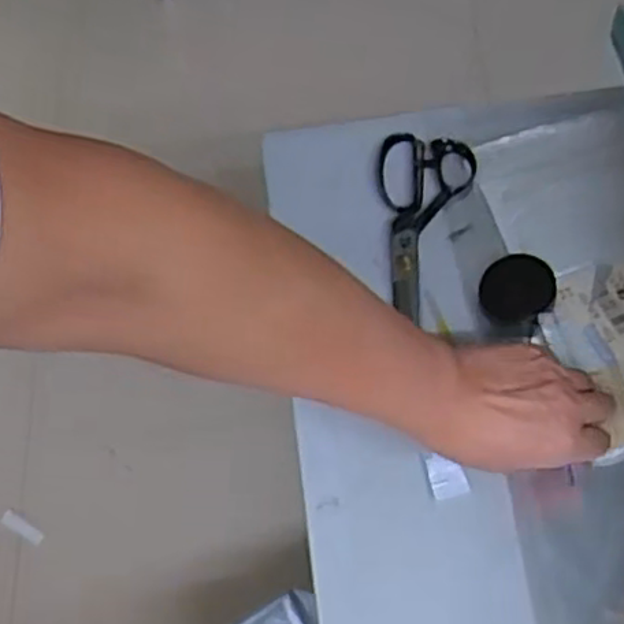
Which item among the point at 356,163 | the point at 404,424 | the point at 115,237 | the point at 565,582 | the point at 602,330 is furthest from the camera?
the point at 356,163

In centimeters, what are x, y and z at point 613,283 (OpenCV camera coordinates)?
(22.1, -2.0, 60.0)

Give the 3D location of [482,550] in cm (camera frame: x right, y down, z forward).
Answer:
(11.1, 15.6, 52.4)

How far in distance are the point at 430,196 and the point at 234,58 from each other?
1.46 m

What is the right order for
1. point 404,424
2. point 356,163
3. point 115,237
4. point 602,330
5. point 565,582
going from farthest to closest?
point 356,163
point 602,330
point 565,582
point 404,424
point 115,237

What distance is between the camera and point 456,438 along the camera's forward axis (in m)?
0.47

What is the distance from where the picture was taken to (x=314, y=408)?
57.1 centimetres

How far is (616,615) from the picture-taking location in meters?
0.49

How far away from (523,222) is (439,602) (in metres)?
0.30

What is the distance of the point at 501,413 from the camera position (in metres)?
0.47

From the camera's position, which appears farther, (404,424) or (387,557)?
(387,557)

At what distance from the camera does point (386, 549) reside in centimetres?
53.4

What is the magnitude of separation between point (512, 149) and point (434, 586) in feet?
1.20

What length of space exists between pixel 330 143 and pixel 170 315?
42.5 centimetres

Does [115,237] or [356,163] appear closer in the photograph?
[115,237]

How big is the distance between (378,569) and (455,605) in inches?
2.15

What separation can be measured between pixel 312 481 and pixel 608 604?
0.21 metres

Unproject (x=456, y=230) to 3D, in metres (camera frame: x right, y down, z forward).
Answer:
(0.113, -0.063, 0.654)

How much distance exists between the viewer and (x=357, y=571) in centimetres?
52.9

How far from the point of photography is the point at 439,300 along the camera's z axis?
2.088 ft

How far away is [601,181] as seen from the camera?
67.2 cm

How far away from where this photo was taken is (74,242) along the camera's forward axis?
0.27m
